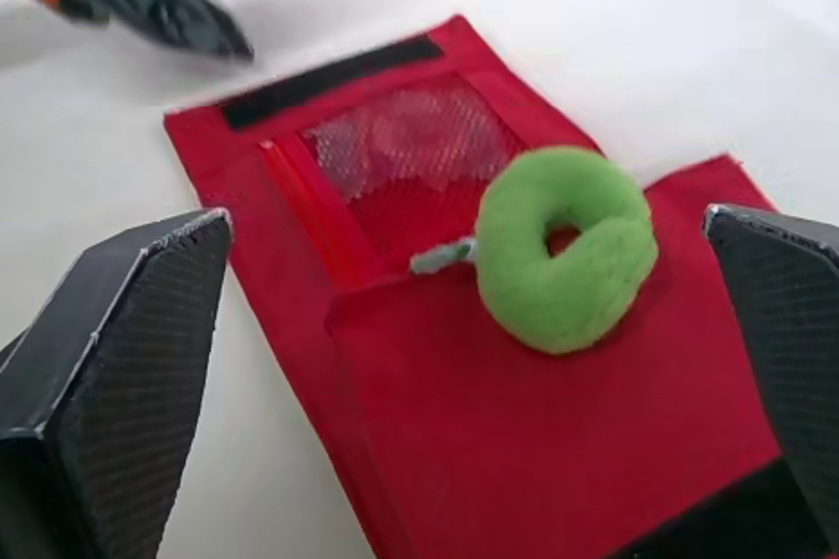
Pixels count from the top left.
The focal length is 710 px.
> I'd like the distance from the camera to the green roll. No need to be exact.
Approximately 216 millimeters.
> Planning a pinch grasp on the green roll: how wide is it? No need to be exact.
That'd be about 62 millimeters.
